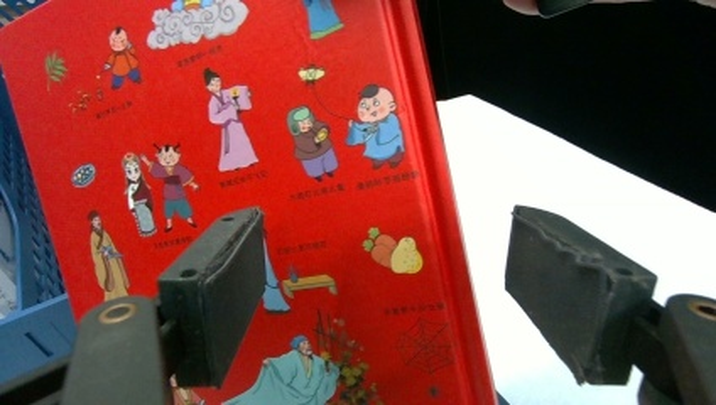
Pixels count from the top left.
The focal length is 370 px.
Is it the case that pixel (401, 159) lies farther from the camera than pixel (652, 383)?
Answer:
Yes.
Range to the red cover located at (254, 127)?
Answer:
128 mm.
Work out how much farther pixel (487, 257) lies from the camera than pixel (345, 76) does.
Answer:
247 mm.
